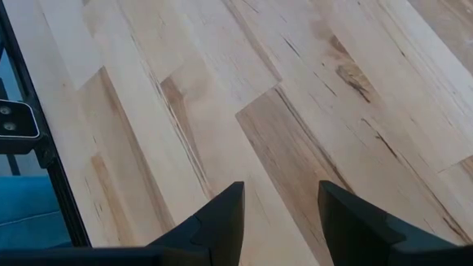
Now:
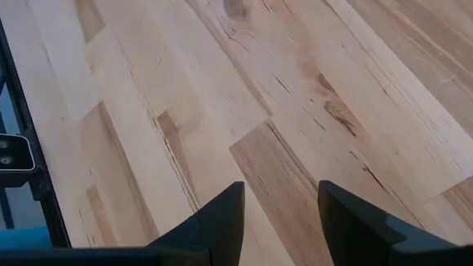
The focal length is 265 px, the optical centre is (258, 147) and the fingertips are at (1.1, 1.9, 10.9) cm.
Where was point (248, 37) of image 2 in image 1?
out of view
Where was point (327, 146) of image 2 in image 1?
[338, 112]
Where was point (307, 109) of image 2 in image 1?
[318, 73]
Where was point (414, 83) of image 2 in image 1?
[436, 44]
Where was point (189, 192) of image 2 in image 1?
[194, 160]
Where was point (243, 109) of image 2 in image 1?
[250, 74]
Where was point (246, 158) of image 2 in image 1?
[252, 125]
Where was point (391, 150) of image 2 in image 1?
[406, 117]
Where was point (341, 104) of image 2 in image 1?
[355, 68]
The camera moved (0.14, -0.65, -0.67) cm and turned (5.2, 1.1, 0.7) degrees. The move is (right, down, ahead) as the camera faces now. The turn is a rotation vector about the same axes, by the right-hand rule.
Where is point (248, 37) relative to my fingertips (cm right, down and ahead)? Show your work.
Match in image 1: out of view, so can't triangulate
Depth ≈ 21.1 cm
Right of the camera = (x - centre x) × depth / focal length = (248 - 258) × 21.1 / 265 = -0.8 cm
Down from the camera = (y - centre y) × depth / focal length = (37 - 147) × 21.1 / 265 = -8.8 cm
From the fingertips = (right, down, depth) - fingertips = (-0.8, -8.8, 21.1) - (1.1, 1.9, 10.9) = (-1.9, -10.7, 10.2) cm
Between the fingers? no
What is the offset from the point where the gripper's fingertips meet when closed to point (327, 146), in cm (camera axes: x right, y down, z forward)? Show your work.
Match in image 1: (338, 112)
Lens distortion: small, but the point shifts too little to triangulate reliably
Depth ≈ 17.9 cm
Right of the camera = (x - centre x) × depth / focal length = (327 - 258) × 17.9 / 265 = 4.7 cm
Down from the camera = (y - centre y) × depth / focal length = (146 - 147) × 17.9 / 265 = -0.1 cm
From the fingertips = (right, down, depth) - fingertips = (4.7, -0.1, 17.9) - (1.1, 1.9, 10.9) = (3.6, -2.0, 7.0) cm
Between the fingers? no
